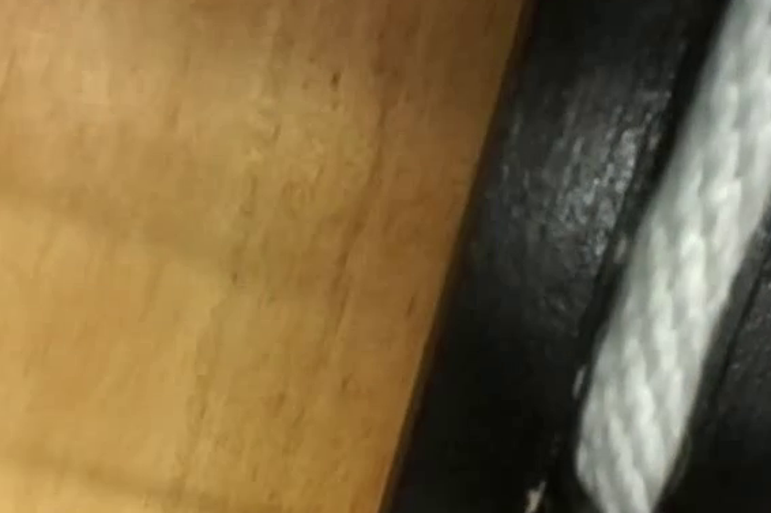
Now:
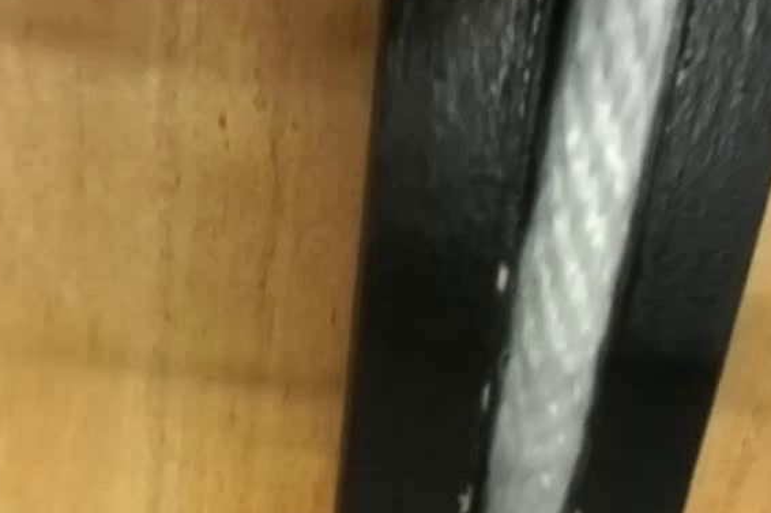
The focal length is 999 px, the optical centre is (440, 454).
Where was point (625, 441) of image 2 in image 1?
[728, 470]
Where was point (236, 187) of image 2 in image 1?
[338, 151]
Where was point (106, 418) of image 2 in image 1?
[149, 379]
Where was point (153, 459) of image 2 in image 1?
[189, 433]
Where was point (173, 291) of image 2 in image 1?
[249, 252]
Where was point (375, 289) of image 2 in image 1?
[491, 248]
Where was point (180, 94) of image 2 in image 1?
[300, 43]
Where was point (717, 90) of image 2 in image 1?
out of view
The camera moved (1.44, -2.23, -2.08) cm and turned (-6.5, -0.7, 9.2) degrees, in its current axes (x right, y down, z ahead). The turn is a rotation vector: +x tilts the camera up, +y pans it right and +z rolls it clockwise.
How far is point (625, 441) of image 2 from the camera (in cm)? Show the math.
Match in image 1: (728, 470)
Lens distortion: small
With the camera's turn undone = (728, 470) rotated by (6.5, 0.7, -9.2) degrees = (733, 309)
Disparity in y = 309 − 441 = -132 px
Pixels from centre = 309 − 454 = -145 px
Depth = (focal length × move down − pixels from centre × move ahead) ÷ disparity = (999 × (-2.23) − (-145) × (-2.08)) ÷ (-132) = (-2227.77 − 301.6) ÷ (-132) = -2529.37 ÷ (-132) = 19.2 cm
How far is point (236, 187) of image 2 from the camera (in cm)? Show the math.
Match in image 1: (338, 151)
Lens distortion: small
With the camera's turn undone = (338, 151) rotated by (6.5, 0.7, -9.2) degrees = (288, 44)
Disparity in y = 44 − 187 = -143 px
Pixels from centre = 44 − 454 = -410 px
Depth = (focal length × move down − pixels from centre × move ahead) ÷ disparity = (999 × (-2.23) − (-410) × (-2.08)) ÷ (-143) = (-2227.77 − 852.8) ÷ (-143) = -3080.57 ÷ (-143) = 21.5 cm
